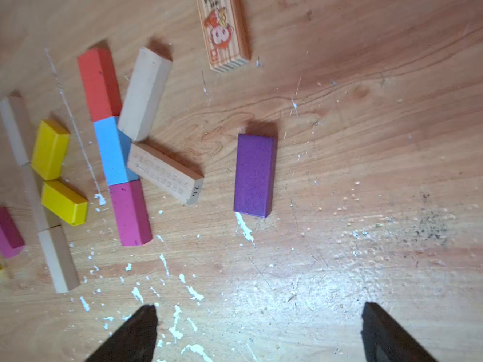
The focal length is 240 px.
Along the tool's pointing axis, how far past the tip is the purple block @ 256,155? 112 millimeters
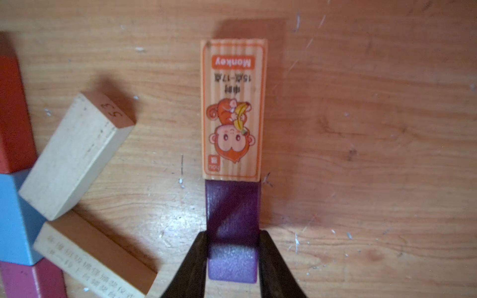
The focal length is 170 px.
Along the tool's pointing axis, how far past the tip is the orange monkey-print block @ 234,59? 14 millimeters
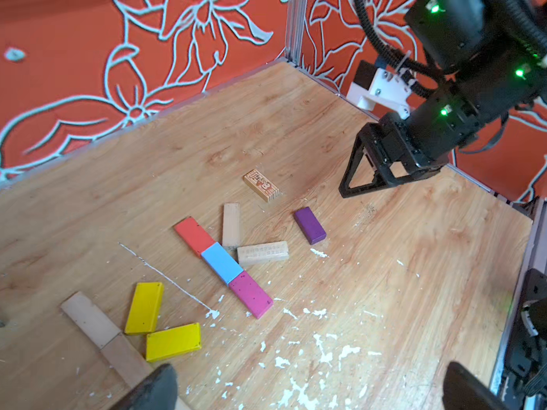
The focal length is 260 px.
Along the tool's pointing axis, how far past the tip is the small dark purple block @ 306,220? 336 millimeters
